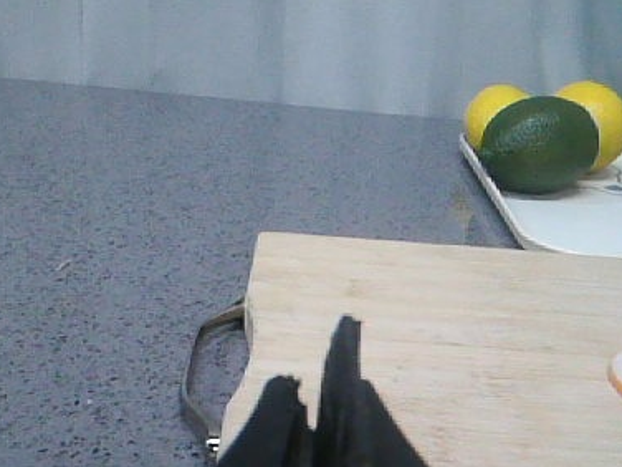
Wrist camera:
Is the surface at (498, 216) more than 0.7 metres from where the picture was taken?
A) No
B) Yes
A

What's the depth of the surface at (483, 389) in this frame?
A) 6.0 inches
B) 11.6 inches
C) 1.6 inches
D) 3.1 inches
B

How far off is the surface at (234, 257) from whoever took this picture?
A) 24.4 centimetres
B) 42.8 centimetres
B

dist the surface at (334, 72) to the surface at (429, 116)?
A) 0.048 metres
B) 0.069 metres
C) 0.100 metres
C

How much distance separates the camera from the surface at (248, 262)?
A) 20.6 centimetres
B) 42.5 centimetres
B

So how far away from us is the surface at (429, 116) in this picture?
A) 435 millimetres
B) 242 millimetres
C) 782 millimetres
C

